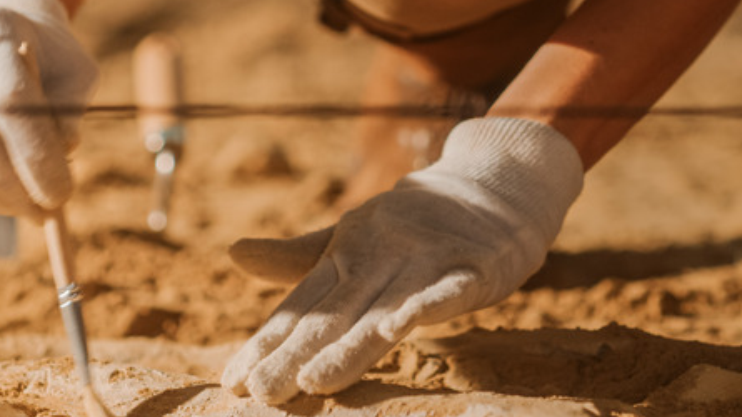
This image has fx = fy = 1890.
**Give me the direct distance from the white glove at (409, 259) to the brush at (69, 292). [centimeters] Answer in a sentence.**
The estimated distance from the brush at (69, 292) to the white glove at (409, 259) is 16.8 centimeters.

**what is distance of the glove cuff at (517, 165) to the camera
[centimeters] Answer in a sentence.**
The distance from the camera to the glove cuff at (517, 165) is 92.7 centimeters.

